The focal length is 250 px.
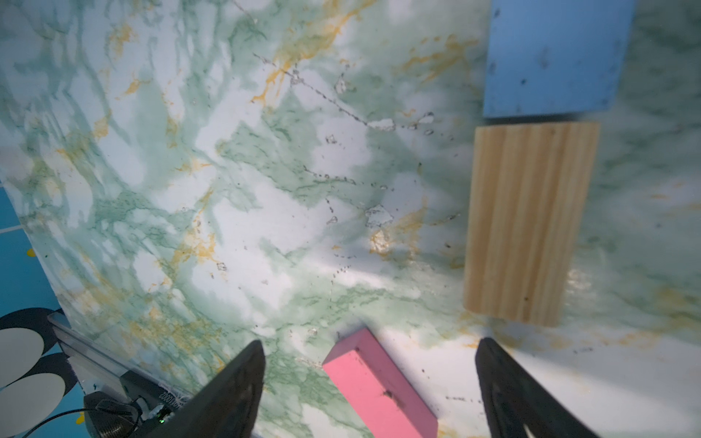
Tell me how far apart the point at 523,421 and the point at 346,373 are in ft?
0.258

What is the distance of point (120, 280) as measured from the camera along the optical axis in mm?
236

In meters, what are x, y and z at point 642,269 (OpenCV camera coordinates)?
(0.089, 0.017, 0.078)

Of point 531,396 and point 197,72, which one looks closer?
point 531,396

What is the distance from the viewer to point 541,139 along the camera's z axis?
6.7cm

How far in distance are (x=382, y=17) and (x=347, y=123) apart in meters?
0.036

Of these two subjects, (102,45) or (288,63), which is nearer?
(288,63)

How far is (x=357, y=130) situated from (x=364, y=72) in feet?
0.065

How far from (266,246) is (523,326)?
5.11 inches

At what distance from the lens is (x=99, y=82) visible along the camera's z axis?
0.523ft

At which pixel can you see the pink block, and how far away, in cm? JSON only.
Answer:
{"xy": [375, 383], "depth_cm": 11.7}

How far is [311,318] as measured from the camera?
0.144 m

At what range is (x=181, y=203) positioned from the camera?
162 millimetres

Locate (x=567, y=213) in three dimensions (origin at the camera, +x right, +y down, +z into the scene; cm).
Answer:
(5.7, 0.0, 6.9)

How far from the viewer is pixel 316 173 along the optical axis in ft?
0.375

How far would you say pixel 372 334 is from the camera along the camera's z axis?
12.9 cm

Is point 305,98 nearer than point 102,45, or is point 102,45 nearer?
point 305,98

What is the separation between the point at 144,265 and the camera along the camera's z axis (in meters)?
0.208
